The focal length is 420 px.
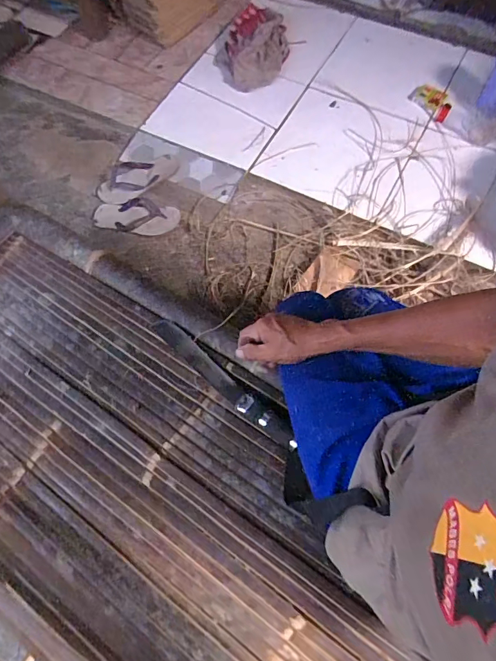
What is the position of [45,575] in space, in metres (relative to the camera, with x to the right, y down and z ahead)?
(-0.291, 0.353, 0.600)

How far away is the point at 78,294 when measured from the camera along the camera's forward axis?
78.1cm

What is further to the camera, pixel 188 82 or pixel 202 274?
pixel 188 82

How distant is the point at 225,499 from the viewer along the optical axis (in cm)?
62.0

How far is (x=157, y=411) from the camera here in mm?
680

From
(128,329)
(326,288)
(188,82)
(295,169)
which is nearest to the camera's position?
(128,329)

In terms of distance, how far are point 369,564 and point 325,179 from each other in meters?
1.025

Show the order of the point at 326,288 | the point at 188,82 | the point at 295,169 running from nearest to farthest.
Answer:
the point at 326,288
the point at 295,169
the point at 188,82

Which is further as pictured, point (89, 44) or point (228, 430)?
point (89, 44)

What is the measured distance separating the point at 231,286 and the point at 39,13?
120.0 centimetres

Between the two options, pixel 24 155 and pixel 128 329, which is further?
pixel 24 155

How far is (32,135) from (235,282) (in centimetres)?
86.3

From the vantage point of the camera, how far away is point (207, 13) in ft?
4.950

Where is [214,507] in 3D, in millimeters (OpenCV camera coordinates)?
(-49, 262, 616)

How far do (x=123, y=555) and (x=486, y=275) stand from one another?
1018 mm

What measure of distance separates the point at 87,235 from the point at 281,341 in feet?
2.801

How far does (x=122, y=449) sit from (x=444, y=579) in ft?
1.782

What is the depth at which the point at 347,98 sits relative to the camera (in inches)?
51.14

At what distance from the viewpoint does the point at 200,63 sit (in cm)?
138.8

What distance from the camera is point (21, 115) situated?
136.3 centimetres

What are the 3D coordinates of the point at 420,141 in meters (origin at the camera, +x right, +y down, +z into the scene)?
(0.505, -0.555, 1.221)

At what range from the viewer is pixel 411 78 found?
1300mm

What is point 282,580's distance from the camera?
22.88 inches
